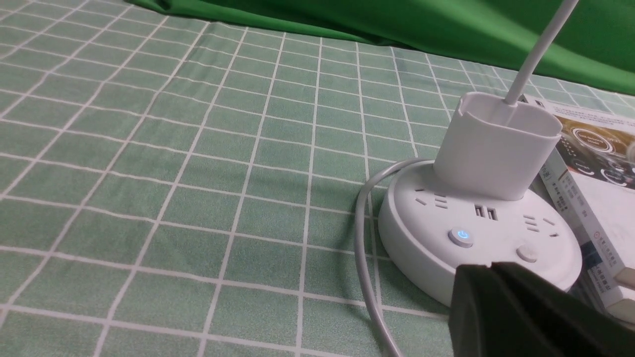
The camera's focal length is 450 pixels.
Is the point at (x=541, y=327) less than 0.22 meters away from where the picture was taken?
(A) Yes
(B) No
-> (A) Yes
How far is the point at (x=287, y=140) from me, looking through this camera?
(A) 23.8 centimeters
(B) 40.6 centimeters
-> (B) 40.6 centimeters
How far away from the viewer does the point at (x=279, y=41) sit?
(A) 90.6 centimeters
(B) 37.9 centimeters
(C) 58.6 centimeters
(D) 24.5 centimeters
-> (C) 58.6 centimeters
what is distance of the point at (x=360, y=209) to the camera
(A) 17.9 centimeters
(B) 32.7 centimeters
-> (B) 32.7 centimeters
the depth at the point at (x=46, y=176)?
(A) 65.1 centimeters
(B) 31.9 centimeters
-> (B) 31.9 centimeters
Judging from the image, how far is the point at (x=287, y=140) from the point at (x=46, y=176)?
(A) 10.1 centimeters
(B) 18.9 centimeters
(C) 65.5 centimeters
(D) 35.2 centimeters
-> (B) 18.9 centimeters
